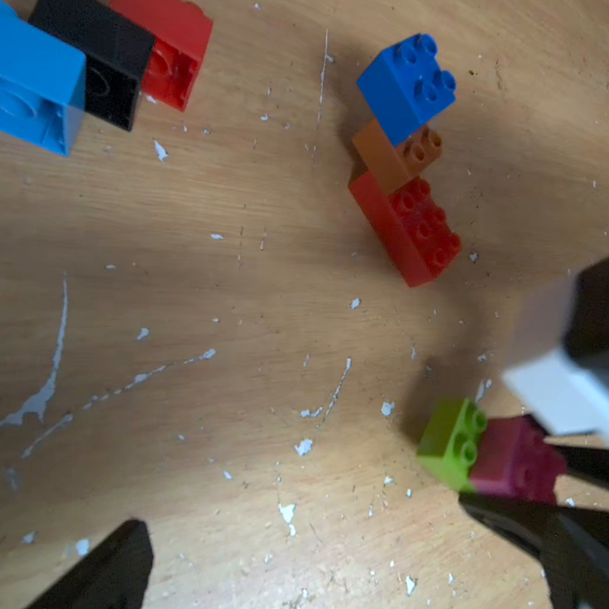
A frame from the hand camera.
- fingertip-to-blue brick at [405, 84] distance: 16.2 cm
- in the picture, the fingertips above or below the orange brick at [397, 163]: below
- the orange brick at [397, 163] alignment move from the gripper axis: right 2.9 cm, up 5.9 cm
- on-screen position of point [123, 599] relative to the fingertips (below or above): below
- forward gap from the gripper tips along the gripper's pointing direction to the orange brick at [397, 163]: 13.7 cm
